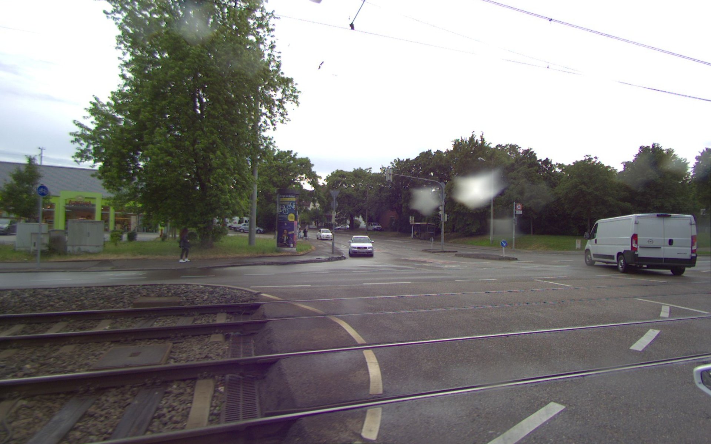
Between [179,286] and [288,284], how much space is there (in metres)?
2.54

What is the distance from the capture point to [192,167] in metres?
19.6

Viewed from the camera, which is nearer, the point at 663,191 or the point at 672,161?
the point at 663,191

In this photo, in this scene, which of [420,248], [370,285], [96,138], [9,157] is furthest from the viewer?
[9,157]

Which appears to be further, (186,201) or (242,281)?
(186,201)

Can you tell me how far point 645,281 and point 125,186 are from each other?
23790 mm

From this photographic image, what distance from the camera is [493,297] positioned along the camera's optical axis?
26.5ft

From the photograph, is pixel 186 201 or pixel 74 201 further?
pixel 74 201

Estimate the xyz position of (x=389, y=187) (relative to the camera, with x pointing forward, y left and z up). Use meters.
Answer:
(65.51, -5.60, 6.54)

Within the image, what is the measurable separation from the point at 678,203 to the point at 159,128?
140ft

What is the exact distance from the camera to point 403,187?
60773 mm

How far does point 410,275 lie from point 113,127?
46.3 ft

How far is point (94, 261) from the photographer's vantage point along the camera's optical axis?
1509 cm

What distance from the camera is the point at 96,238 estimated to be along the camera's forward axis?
1792cm

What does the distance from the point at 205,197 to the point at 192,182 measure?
1231 millimetres

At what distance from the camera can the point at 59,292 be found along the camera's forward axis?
733 centimetres

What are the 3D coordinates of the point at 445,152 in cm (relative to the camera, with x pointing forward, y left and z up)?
(6232, -1489, 1184)

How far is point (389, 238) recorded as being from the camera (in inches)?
2114

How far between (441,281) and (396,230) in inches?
2237

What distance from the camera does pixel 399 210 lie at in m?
68.7

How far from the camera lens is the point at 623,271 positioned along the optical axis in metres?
13.9

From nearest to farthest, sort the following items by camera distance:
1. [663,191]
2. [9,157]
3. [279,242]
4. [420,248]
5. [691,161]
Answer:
[279,242] < [420,248] < [663,191] < [9,157] < [691,161]

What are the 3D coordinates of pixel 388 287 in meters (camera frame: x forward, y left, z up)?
(9.10, -0.75, -1.50)
